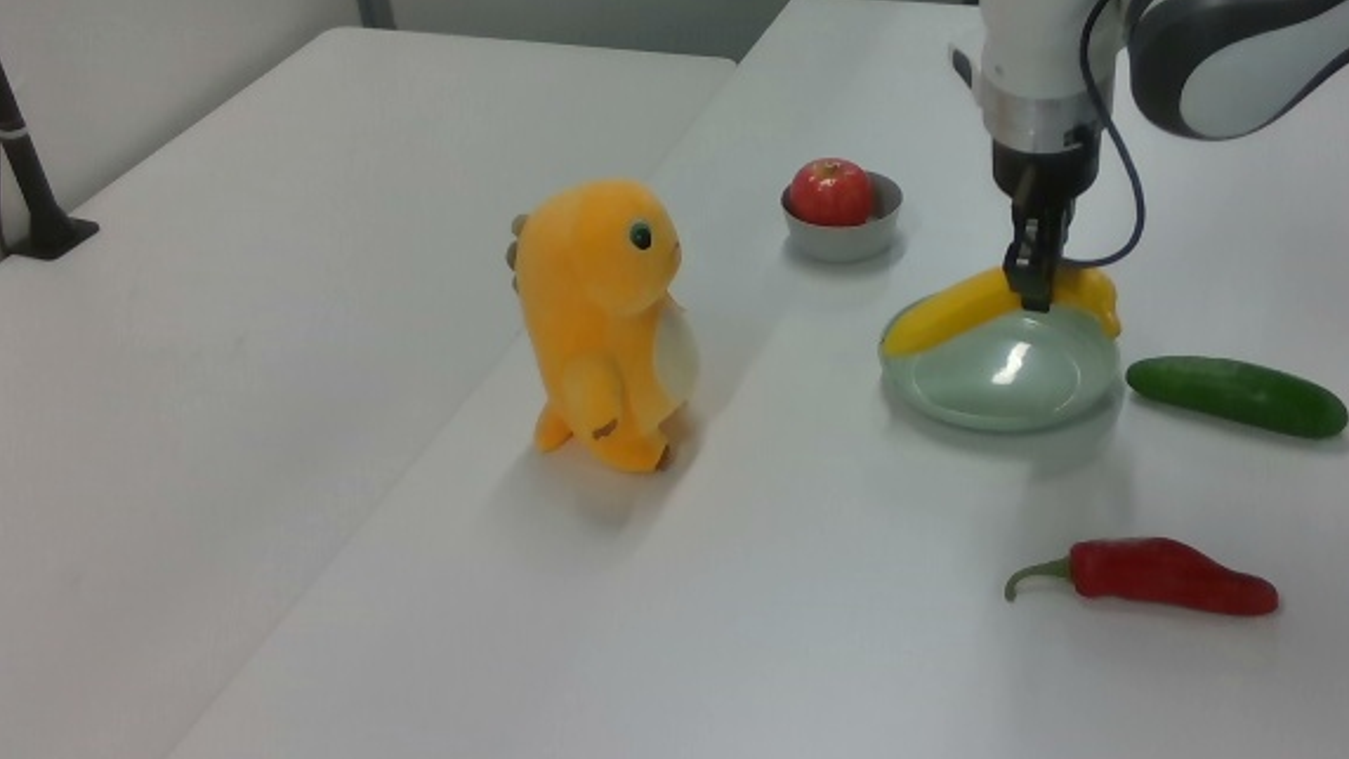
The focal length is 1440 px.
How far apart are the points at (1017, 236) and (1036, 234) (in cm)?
3.8
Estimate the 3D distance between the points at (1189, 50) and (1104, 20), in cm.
9.7
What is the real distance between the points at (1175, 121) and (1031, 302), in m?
0.281
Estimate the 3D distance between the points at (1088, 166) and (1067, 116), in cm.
6.7
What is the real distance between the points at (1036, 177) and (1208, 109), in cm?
17.9
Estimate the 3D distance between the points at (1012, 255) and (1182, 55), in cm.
23.7
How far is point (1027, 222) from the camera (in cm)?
103.4
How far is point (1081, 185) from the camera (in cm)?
100.8
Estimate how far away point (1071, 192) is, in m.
1.008
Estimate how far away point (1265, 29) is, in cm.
80.4
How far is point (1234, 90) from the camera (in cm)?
82.0
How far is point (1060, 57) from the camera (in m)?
0.912
